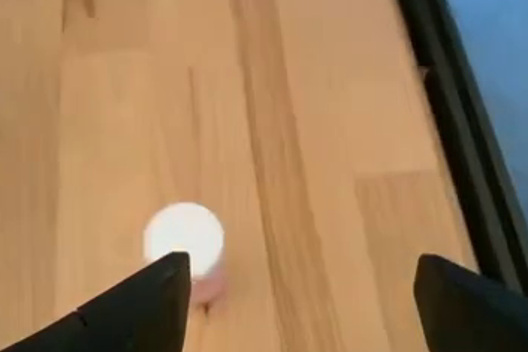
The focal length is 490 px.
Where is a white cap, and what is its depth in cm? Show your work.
Position in the image: (184, 228)
Endpoints: (148, 223), (222, 252)
Span in pixels = √((222 − 148)² + (252 − 223)²) = 79 px
Actual span ≈ 2.7 cm
Distance = focal length × actual span ÷ span in pixels = 490 × 2.7 ÷ 79 = 16.7 cm
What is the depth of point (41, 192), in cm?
22.9
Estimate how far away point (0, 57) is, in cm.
25.7
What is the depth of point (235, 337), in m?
0.208
